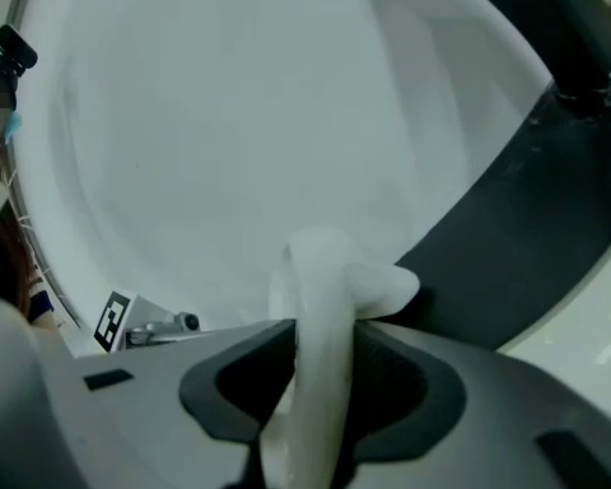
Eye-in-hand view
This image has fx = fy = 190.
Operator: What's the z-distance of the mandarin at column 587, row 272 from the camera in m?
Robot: No mandarin in view
Operator: Is the spot at column 182, row 182 nearer the camera than the white basin at column 257, row 87, or is it the reverse?
Robot: white basin at column 257, row 87
